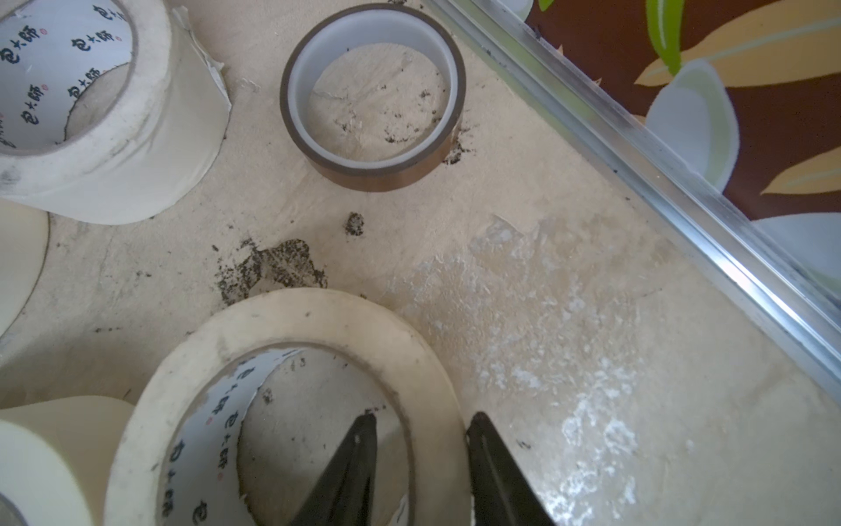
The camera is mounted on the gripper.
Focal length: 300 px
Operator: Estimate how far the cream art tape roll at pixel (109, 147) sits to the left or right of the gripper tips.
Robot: Left: 12.9 cm
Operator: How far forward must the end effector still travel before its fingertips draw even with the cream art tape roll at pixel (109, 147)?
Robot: 6.6 cm
